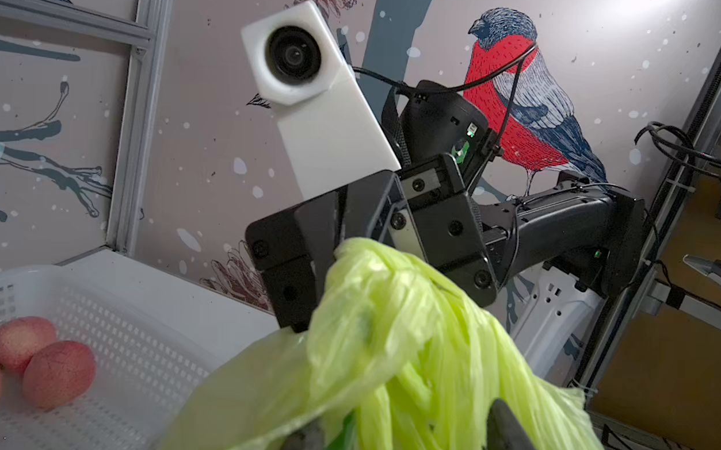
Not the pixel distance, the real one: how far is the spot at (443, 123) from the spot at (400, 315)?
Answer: Approximately 17.5 cm
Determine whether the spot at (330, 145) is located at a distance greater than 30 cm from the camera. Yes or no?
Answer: No
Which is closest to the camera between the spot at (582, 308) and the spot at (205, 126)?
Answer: The spot at (582, 308)
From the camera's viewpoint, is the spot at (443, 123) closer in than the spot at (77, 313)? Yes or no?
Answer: Yes
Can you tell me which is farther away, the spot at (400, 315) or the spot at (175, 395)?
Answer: The spot at (175, 395)
